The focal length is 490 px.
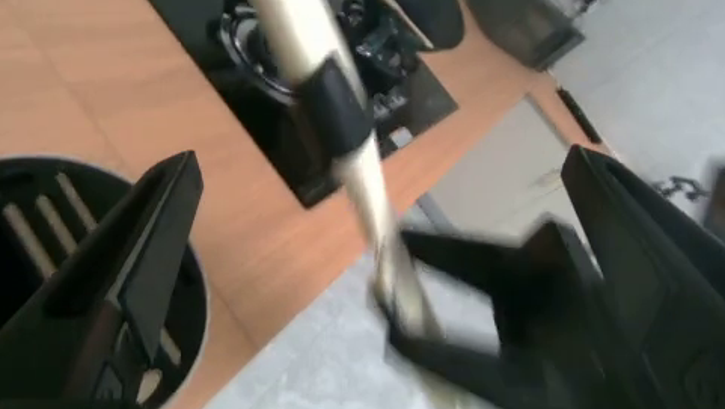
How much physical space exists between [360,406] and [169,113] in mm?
1379

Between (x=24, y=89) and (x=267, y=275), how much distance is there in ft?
1.002

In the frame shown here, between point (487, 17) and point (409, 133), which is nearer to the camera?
point (409, 133)

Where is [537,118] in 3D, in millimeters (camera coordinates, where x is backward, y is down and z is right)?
(-1661, -291, 587)

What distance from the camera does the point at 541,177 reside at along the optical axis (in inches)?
68.30

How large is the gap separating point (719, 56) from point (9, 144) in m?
1.996

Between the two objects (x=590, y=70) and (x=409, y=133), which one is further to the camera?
(x=590, y=70)

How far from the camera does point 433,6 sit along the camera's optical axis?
3.449 ft

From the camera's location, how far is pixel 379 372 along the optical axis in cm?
179.7

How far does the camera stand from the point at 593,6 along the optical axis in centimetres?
173.9

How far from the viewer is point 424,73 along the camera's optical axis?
1084 millimetres

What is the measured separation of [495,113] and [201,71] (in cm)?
86.8

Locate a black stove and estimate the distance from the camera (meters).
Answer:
(192, 21), 0.650 meters

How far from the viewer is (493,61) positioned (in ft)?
4.952

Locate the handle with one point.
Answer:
(299, 32)

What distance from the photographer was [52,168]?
0.232m

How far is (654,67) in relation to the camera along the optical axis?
1.737m

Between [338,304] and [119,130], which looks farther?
[338,304]

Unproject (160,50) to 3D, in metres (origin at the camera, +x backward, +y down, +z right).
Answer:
(-0.609, -0.196, -0.258)
